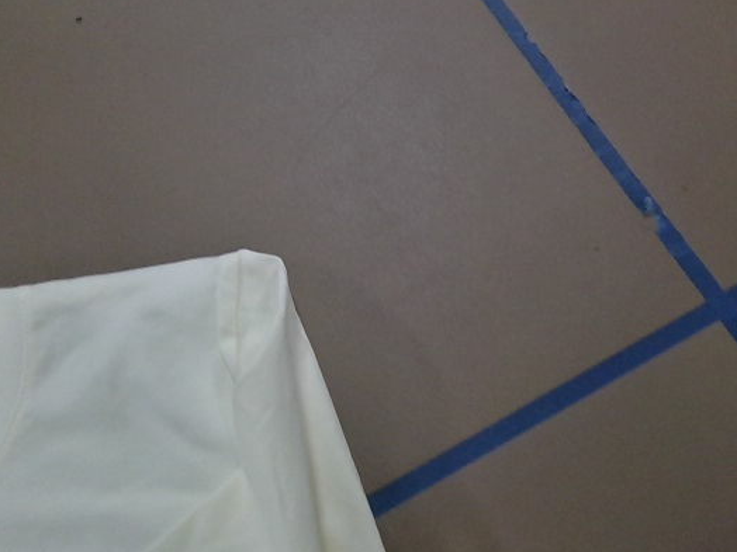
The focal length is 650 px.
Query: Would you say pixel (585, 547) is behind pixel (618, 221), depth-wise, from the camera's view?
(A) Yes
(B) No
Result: B
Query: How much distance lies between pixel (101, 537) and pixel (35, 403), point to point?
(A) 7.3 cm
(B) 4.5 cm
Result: A
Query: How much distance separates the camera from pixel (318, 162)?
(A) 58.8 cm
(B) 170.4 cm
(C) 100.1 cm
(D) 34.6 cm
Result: D
